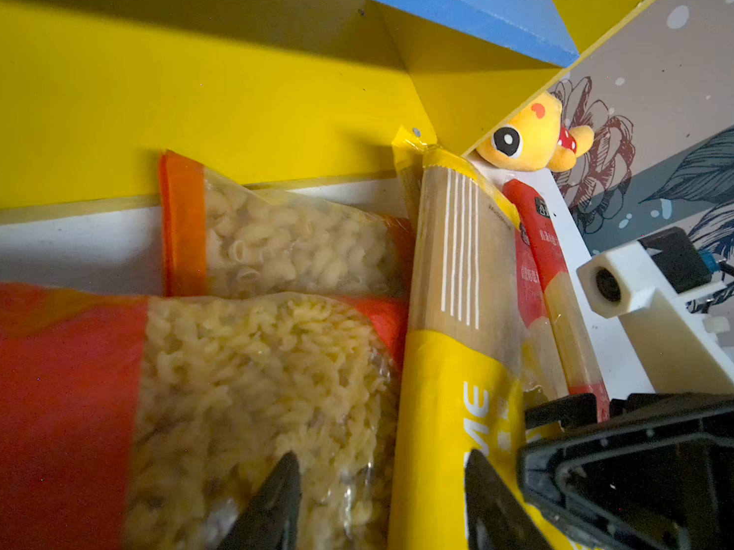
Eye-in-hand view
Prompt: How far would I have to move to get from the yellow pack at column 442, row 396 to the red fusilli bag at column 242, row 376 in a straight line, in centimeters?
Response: 7.8 centimeters.

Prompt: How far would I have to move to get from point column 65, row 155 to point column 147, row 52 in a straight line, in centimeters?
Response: 7.9 centimeters.

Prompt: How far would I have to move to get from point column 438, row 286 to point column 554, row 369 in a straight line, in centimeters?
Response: 20.9 centimeters.

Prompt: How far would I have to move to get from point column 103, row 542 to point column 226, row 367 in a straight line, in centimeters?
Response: 4.5 centimeters.

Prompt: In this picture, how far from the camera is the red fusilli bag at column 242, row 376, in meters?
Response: 0.111 meters.

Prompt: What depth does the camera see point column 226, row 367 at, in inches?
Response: 4.3 inches.

